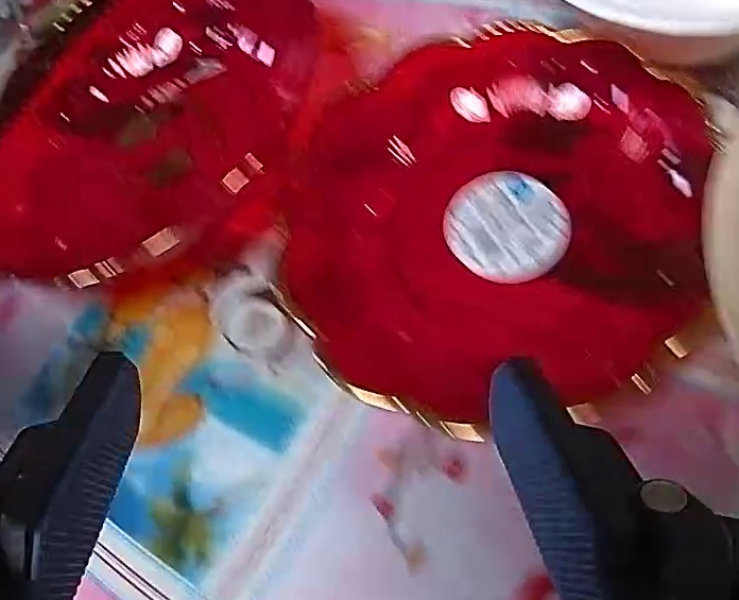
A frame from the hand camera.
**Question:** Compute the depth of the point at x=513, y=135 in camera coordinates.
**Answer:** 25.1 cm

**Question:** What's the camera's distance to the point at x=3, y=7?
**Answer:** 213.5 cm

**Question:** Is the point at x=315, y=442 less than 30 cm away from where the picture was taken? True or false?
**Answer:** true

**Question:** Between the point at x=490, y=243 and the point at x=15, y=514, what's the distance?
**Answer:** 19.3 cm

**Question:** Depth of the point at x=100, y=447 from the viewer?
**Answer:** 9.5 cm

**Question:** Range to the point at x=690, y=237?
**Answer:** 21.1 cm

